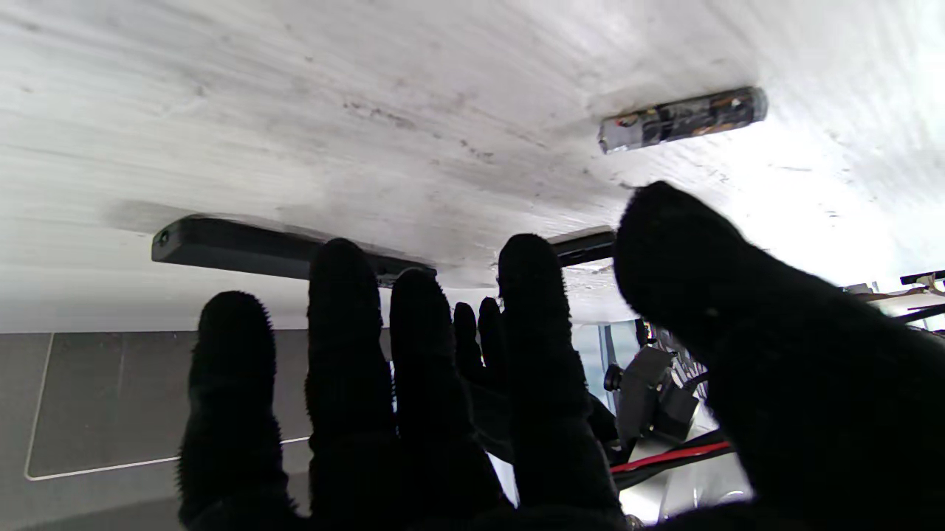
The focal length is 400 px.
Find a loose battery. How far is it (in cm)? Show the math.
Position in the image: (684, 118)
Edge pixels: (678, 101), (686, 138)
Apparent size = sqrt((686 - 678)^2 + (138 - 101)^2) = 38 px
Physical size ≈ 1.1 cm
Depth = focal length * physical size / apparent size = 400 * 1.1 / 38 = 11.6 cm
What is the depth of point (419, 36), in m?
0.083
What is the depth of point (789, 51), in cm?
9.7
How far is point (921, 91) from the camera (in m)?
0.119
